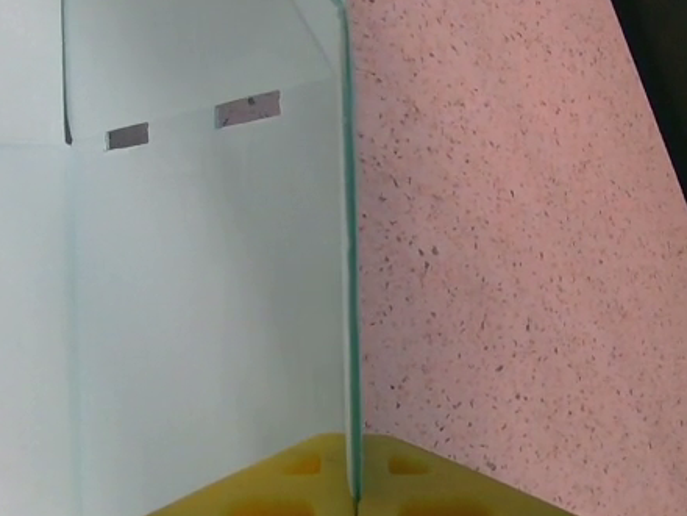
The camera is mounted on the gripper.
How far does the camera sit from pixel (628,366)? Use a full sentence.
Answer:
The depth at pixel (628,366) is 38.5 centimeters.
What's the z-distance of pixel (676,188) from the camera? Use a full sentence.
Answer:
The camera is separated from pixel (676,188) by 45.0 centimeters.
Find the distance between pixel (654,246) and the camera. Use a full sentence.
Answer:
Pixel (654,246) sits 42.0 centimeters from the camera.
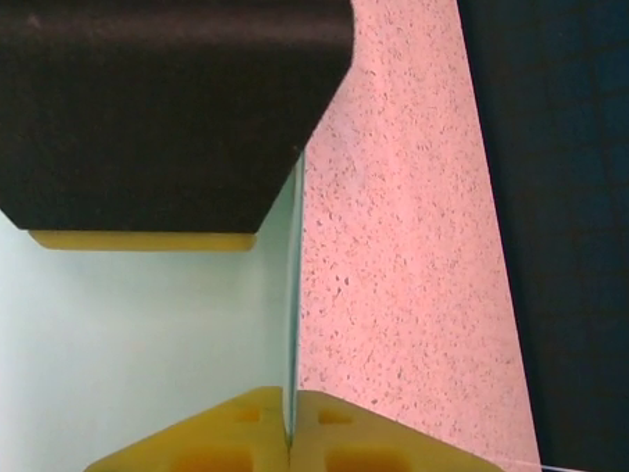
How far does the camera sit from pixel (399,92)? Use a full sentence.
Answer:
The depth at pixel (399,92) is 37.8 centimeters.
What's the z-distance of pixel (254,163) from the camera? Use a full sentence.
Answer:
The camera is separated from pixel (254,163) by 6.8 centimeters.
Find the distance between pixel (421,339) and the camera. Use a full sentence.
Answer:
Pixel (421,339) sits 36.8 centimeters from the camera.
